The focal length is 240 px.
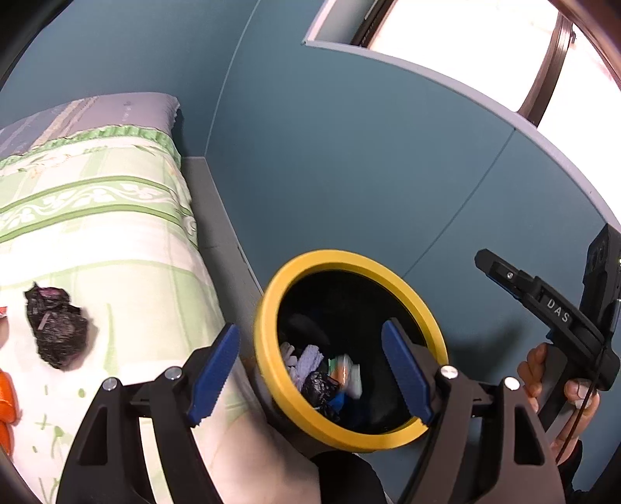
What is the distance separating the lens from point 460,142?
28.8cm

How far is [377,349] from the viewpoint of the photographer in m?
0.383

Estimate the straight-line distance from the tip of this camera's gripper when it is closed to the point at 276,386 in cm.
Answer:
9.2

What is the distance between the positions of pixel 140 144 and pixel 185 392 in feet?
1.797

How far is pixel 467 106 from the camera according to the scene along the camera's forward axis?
0.258 metres

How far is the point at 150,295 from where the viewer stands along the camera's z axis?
20.9 centimetres

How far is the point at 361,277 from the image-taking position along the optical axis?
1.164 feet

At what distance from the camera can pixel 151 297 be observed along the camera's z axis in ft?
0.681

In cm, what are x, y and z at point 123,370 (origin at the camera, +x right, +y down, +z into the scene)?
(-16.3, 9.4, 14.5)

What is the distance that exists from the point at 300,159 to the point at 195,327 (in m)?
0.539

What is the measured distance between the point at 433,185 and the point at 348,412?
1.404ft

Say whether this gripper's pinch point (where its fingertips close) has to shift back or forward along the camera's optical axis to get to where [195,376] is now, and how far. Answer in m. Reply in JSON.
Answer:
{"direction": "back", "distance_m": 0.060}

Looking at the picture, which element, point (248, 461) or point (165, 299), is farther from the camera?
point (165, 299)

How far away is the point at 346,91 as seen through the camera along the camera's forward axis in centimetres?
44.8

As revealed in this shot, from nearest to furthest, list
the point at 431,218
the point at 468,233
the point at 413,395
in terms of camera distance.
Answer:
the point at 413,395, the point at 468,233, the point at 431,218

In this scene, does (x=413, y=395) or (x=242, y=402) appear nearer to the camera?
(x=413, y=395)

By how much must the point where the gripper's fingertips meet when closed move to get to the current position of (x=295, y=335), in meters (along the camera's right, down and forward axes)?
(-0.027, 0.105, 0.314)

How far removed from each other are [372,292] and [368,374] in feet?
0.511

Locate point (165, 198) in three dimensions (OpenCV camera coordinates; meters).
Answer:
(-0.237, -0.107, 0.332)

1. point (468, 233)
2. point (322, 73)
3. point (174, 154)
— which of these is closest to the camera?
point (468, 233)

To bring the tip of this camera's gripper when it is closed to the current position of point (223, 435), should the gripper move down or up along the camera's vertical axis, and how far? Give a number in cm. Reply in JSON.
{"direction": "down", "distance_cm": 11.8}

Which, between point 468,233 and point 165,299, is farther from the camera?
point 468,233

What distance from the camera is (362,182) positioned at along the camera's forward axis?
466mm

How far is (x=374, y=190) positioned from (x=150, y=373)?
0.461m

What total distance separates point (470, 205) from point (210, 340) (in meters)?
0.401

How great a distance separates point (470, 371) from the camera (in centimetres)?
31.7

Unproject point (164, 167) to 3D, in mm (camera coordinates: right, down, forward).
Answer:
(-292, -193, 387)
